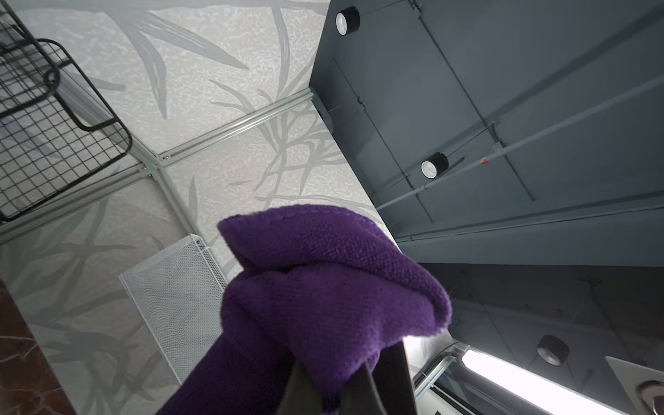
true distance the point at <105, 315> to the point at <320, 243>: 0.86 m
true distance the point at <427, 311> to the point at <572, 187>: 2.65 m
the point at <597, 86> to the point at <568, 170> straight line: 0.57 m
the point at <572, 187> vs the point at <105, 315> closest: The point at <105, 315>
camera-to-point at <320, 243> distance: 0.08 m
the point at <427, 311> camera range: 0.08 m
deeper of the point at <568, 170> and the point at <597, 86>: The point at <568, 170>
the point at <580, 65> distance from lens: 1.65 m
